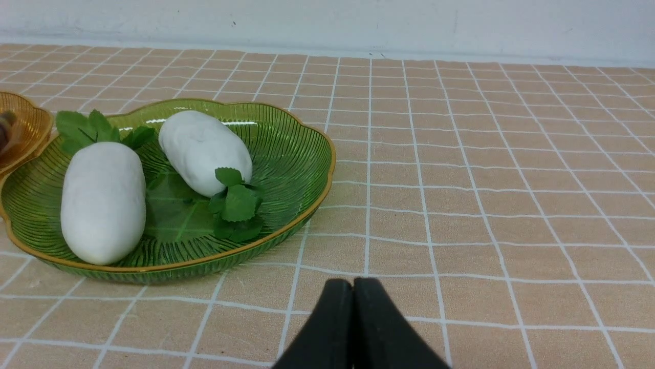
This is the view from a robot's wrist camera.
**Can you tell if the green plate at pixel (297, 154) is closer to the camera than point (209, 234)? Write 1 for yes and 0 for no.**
0

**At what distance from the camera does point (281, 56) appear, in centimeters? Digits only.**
73.6

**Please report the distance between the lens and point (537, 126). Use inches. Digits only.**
21.0

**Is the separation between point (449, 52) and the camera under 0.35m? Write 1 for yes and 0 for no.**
0

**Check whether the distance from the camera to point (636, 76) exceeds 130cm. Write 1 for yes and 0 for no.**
0

